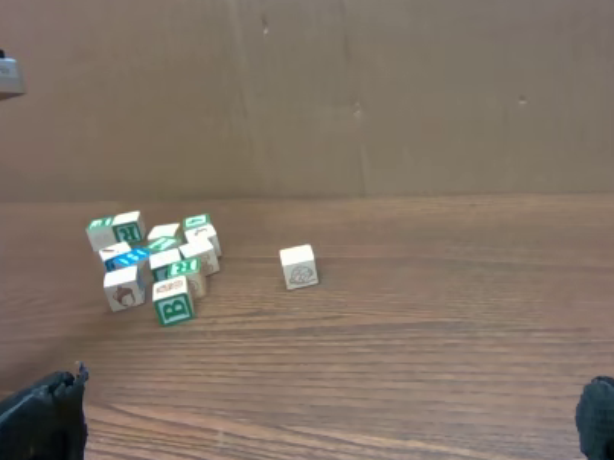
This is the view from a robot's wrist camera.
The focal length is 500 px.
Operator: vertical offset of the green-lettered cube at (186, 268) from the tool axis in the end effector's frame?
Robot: down: 170 mm
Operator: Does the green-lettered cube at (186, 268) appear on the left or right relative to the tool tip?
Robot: left
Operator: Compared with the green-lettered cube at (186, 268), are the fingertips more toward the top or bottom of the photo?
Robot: bottom
